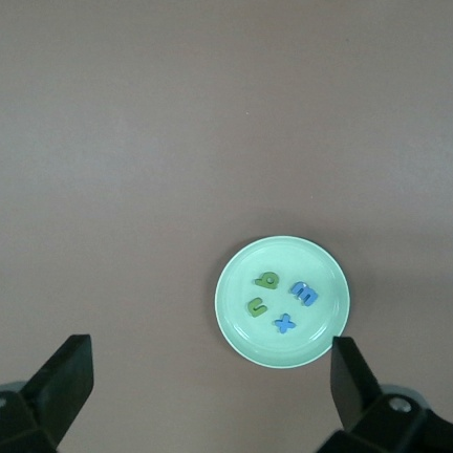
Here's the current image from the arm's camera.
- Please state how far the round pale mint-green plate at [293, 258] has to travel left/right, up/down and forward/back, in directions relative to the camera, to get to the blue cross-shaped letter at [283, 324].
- left by 1.4 centimeters, down by 10.1 centimeters, back by 0.2 centimeters
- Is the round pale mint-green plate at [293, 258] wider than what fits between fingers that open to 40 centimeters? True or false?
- false
